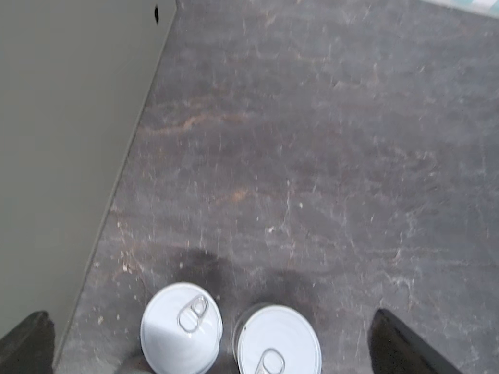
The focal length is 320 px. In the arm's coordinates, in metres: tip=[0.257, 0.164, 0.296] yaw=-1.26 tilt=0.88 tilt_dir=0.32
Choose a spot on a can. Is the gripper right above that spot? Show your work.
Can: pixel (182, 319)
Where the gripper would land: (210, 312)
Error right in the picture ≈ -0.025 m
Error up in the picture ≈ -0.007 m
Picture right, in the arm's axes = (cos(yaw), sin(yaw)) = (cos(-1.26), sin(-1.26)) = (0.306, -0.952)
Picture up, in the arm's axes = (-sin(yaw), cos(yaw)) = (0.952, 0.306)
Move = error right × picture right + error up × picture up = -0.025 × (0.306, -0.952) + (-0.007) × (0.952, 0.306) = (-0.014, 0.022) m
Goal = tip + move = (0.257, 0.164) + (-0.014, 0.022) = (0.243, 0.186) m
Distance to move = √((-0.014)² + 0.022²) = 0.026 m
Lined up (within 0.02 m)? 0.026 ≥ 0.02, so no
